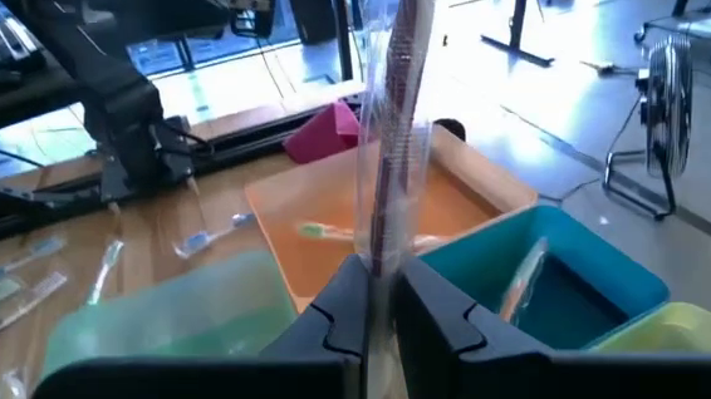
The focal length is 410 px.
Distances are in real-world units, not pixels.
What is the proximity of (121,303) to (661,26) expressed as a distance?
3662 millimetres

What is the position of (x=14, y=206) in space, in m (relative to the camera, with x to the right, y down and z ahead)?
(-0.435, 0.009, 0.504)

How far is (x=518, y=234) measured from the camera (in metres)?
0.386

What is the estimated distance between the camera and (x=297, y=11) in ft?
10.431

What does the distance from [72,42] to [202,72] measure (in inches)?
122.40

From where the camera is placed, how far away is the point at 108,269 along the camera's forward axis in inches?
17.79

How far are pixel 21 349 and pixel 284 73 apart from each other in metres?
2.894

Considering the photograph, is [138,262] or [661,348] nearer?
[661,348]

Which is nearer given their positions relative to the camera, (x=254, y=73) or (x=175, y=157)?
(x=175, y=157)

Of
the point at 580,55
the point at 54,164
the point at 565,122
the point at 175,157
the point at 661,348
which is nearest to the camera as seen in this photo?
the point at 661,348

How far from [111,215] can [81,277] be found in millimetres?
111

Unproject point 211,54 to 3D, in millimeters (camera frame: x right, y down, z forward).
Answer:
(-1208, -1217, 3374)

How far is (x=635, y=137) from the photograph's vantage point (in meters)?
2.002

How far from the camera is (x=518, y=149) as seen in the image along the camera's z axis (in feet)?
6.708

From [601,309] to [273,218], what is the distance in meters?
0.339

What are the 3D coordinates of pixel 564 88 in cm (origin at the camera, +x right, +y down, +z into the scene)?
(127.8, -68.0, 250.5)

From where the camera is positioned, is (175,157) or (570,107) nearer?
(175,157)

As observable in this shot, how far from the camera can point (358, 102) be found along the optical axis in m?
0.680

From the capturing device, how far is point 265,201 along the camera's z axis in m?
0.460

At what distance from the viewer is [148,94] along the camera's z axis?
51.5 centimetres

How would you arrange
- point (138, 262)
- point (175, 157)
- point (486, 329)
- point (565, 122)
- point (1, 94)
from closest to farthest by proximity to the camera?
point (486, 329) → point (138, 262) → point (175, 157) → point (1, 94) → point (565, 122)

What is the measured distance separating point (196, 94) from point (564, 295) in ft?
9.807

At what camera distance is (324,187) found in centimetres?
48.9
